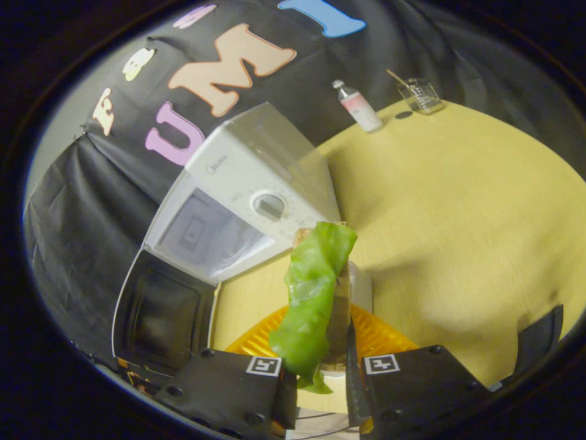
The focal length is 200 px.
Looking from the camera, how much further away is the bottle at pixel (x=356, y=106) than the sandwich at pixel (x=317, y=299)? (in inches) Approx. 12 inches.
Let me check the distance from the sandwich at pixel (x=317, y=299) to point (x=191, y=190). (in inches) Approx. 11 inches.
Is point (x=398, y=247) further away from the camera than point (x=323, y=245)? Yes.
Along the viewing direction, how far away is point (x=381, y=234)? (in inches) Approx. 10 inches.
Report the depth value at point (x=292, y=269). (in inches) Approx. 4 inches.
